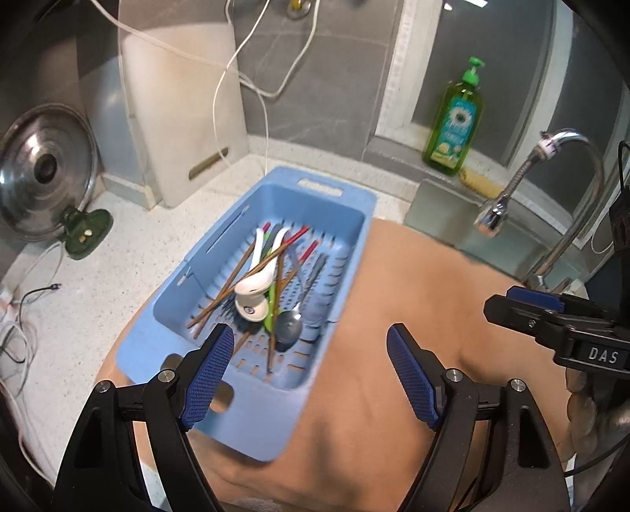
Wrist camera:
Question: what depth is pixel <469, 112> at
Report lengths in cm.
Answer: 33.8 cm.

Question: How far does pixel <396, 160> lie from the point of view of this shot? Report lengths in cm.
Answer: 47.2 cm.

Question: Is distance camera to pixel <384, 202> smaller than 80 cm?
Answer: Yes.

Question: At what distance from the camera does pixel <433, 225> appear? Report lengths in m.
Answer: 0.433 m.

